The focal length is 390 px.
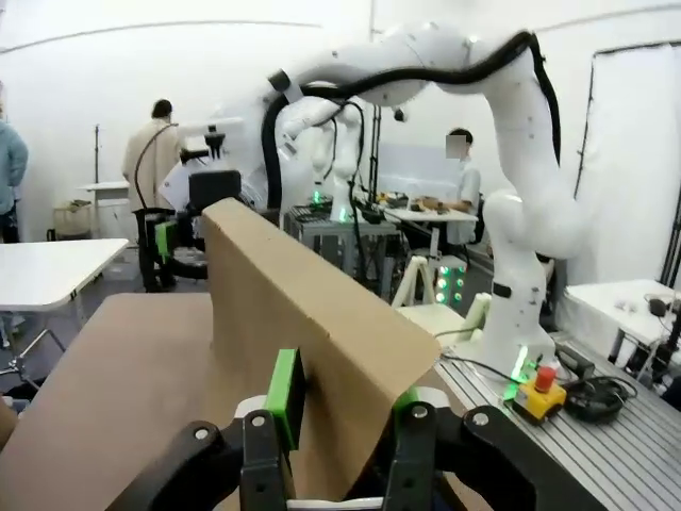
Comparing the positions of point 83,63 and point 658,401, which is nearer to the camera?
point 658,401

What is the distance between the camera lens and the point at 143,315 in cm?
67.1

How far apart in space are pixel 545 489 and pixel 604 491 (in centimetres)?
60.5

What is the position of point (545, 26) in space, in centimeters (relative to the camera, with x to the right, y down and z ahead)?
(174.2, -199.9, 254.2)

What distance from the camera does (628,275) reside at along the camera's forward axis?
2.07 meters

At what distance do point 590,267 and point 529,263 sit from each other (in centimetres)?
220.2

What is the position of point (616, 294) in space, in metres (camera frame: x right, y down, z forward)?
(0.891, 0.108, 1.027)

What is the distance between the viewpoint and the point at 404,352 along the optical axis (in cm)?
13.5

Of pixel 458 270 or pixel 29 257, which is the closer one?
pixel 29 257

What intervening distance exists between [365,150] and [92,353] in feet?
8.30

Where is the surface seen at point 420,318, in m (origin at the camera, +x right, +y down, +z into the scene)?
(0.259, 0.188, 1.228)

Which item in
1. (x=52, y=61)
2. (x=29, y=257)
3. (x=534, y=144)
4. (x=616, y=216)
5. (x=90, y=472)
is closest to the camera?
(x=90, y=472)

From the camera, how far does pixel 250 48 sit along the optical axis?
3.36 m

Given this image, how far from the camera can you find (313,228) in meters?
2.29

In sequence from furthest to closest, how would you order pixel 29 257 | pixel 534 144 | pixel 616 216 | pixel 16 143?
pixel 616 216
pixel 16 143
pixel 29 257
pixel 534 144

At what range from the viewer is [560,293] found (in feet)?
8.02

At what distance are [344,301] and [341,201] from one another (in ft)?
7.27

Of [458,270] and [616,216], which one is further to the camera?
[458,270]

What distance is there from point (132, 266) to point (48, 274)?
2605mm

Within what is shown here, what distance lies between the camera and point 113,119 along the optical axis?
127.49 inches

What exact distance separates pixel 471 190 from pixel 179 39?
310.3 cm

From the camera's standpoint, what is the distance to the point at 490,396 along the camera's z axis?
0.71 meters

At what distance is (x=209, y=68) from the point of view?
3335 millimetres
